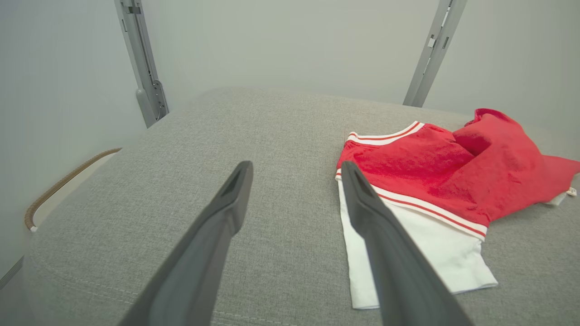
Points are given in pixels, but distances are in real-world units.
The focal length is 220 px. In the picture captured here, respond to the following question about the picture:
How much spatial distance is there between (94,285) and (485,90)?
1088mm

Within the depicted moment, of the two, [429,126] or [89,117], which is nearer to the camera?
[429,126]

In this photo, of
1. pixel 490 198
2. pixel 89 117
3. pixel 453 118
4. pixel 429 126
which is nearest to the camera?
pixel 490 198

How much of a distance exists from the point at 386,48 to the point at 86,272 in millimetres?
869

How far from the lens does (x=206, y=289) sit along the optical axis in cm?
6.1

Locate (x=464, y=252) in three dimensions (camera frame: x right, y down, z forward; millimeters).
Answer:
(171, 95, 209)

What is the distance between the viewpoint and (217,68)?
836mm

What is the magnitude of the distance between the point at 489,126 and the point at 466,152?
0.063 m

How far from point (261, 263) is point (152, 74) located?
918 mm

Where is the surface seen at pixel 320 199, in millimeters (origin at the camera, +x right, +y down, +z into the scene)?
(35, 50, 253)

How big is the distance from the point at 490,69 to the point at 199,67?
1.026 metres

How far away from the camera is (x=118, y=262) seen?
0.198m

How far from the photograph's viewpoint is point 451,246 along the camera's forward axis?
8.40 inches

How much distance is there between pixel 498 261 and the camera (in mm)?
210

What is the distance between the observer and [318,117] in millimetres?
408

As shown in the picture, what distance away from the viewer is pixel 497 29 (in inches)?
25.40

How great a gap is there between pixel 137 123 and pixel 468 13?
1.134 metres

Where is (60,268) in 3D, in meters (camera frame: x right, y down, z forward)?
(-0.217, 0.108, 0.196)

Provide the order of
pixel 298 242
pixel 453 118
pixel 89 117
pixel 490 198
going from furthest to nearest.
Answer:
pixel 89 117 > pixel 453 118 > pixel 490 198 > pixel 298 242

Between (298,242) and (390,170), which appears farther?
(390,170)

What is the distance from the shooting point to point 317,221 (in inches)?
9.14

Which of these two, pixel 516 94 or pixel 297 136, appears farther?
pixel 516 94

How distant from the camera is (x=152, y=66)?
0.846m
